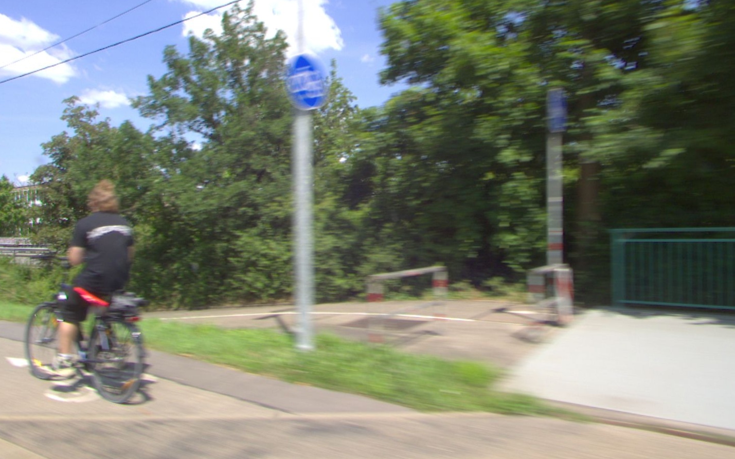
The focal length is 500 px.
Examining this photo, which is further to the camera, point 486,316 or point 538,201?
point 538,201

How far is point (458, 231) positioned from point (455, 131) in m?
2.19

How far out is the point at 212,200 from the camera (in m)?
14.0

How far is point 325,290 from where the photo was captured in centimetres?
1242

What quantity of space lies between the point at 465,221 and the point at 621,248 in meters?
2.93

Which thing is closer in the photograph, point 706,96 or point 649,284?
point 706,96

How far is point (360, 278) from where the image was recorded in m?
11.7

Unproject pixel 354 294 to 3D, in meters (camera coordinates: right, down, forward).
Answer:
(-0.34, 1.52, 12.21)

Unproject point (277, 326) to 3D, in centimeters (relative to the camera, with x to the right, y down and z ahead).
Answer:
(-150, 154, 828)

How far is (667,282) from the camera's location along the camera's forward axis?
8.72 meters

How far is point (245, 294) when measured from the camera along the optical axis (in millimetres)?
14595

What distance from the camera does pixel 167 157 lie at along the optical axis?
15.9 meters

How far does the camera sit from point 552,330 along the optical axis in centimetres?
722

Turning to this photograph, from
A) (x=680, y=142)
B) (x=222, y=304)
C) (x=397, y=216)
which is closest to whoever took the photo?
(x=680, y=142)

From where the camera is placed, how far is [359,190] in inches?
494

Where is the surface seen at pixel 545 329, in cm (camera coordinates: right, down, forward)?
(252, 137, 724)

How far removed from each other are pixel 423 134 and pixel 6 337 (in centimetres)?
761

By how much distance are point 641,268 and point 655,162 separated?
77.9 inches

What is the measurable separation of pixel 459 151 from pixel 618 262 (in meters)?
3.41

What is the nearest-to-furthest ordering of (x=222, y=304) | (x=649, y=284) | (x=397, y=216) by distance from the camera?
(x=649, y=284)
(x=397, y=216)
(x=222, y=304)

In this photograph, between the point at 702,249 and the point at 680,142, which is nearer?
the point at 680,142

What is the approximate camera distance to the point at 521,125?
10.6 m

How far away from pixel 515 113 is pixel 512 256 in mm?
2686
